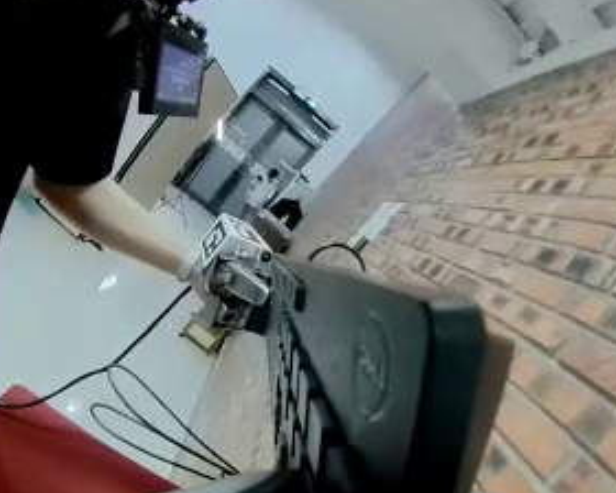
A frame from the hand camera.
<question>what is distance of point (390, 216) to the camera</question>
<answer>about 1.44 m</answer>
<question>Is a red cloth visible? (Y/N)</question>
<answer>Y</answer>
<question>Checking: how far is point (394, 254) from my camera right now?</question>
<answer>about 1.10 m</answer>
